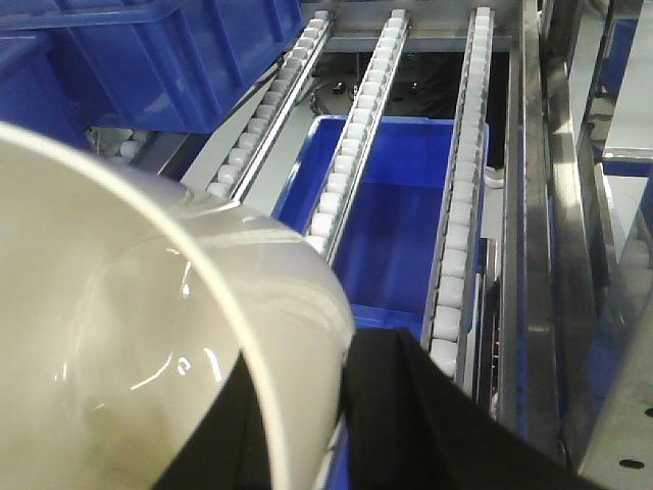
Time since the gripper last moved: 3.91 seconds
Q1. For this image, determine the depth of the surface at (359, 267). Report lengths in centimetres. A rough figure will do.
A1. approximately 98 centimetres

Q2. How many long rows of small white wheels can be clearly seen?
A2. Three rows

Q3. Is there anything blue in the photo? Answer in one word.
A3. Yes

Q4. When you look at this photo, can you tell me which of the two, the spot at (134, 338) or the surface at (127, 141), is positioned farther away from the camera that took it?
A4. the surface at (127, 141)

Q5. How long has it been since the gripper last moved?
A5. It has been 3.91 seconds since the gripper last moved.

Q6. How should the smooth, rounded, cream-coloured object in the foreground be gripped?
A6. Grip it gently but securely, since its smooth curved surface could slip.

